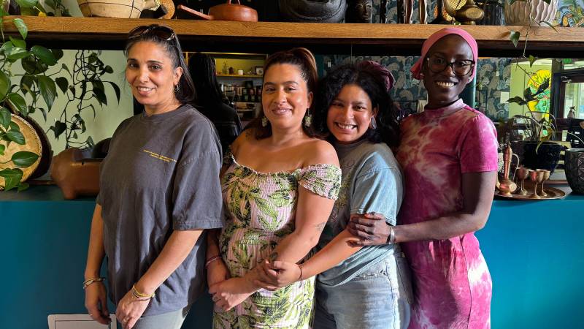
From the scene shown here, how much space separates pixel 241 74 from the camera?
18.6 ft

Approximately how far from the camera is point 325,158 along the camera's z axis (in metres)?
1.25

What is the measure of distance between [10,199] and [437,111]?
5.27 feet

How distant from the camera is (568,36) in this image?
164 centimetres

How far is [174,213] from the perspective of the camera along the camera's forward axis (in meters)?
1.19

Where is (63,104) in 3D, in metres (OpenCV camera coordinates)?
(-1.74, -0.46, 3.21)

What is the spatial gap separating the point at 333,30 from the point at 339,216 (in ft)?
2.35

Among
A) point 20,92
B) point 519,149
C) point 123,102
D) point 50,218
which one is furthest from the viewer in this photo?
point 123,102

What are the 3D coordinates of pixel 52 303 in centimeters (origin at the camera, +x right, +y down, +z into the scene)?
(-94, 54, 165)

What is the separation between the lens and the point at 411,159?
1.37 meters

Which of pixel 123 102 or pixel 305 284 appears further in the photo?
pixel 123 102

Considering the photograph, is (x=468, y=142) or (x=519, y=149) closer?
(x=468, y=142)

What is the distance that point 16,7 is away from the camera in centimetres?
167

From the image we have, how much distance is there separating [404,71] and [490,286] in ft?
15.6

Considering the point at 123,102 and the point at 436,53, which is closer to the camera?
the point at 436,53

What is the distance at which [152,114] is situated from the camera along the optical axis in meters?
1.29

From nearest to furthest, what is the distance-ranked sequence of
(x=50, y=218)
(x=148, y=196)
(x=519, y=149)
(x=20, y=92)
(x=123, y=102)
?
(x=148, y=196) < (x=50, y=218) < (x=519, y=149) < (x=20, y=92) < (x=123, y=102)

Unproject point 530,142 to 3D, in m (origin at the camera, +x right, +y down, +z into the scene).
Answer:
(1.06, -0.10, 1.87)

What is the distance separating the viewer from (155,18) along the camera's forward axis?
1.64 meters

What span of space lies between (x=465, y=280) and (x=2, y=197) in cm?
174

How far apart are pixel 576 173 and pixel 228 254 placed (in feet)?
4.82

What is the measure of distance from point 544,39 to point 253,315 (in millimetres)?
1502

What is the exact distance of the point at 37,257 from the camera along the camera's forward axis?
1636mm
